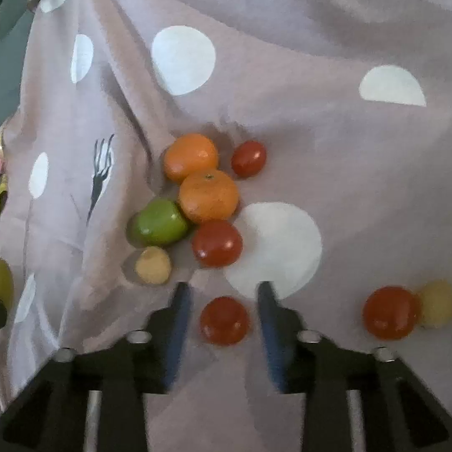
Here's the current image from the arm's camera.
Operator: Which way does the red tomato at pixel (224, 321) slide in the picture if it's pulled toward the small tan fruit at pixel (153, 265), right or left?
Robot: left
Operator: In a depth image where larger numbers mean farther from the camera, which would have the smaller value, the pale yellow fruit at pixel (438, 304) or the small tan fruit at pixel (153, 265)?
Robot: the pale yellow fruit
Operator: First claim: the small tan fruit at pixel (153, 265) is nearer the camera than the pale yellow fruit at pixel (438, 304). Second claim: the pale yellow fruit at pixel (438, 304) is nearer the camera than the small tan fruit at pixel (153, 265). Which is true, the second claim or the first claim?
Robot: the second claim
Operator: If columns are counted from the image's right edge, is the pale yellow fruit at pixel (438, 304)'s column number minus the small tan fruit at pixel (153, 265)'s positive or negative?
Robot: negative
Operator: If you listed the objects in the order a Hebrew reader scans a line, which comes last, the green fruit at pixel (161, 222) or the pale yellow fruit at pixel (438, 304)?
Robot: the green fruit
